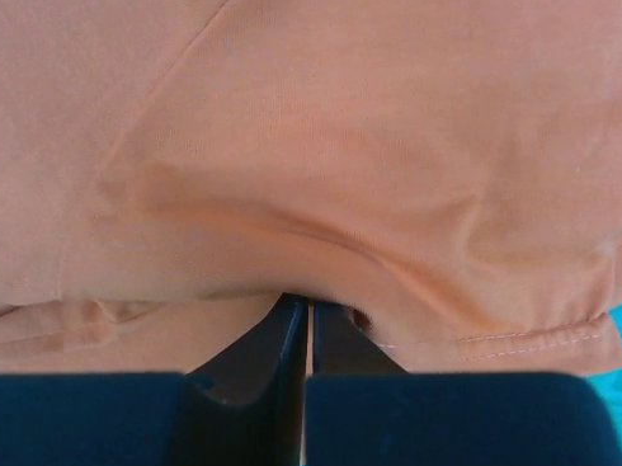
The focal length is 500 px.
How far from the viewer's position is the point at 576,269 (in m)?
0.162

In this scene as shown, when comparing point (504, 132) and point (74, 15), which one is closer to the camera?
point (74, 15)

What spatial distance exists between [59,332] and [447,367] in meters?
0.127

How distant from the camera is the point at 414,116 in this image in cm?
13.9

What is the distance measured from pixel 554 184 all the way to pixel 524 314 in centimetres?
4.8

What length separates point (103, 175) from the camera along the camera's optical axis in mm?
135

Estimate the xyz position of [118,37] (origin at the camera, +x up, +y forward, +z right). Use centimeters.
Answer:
(4.8, 12.2, -4.7)

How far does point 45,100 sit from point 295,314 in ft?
0.273

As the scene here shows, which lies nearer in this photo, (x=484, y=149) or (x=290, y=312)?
(x=290, y=312)

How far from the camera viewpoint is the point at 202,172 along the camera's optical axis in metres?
0.137

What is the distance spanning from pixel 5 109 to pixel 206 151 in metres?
0.050

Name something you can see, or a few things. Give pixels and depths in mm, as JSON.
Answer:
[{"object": "orange cloth", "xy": [342, 144], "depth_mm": 139}]

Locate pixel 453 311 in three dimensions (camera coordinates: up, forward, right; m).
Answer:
(-0.026, 0.165, 0.048)

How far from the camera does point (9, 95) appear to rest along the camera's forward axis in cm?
12.5

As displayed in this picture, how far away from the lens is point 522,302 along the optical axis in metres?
0.167

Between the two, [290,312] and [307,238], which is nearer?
[290,312]

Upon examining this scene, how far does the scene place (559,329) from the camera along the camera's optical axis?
17.4cm

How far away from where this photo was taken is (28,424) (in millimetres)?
33
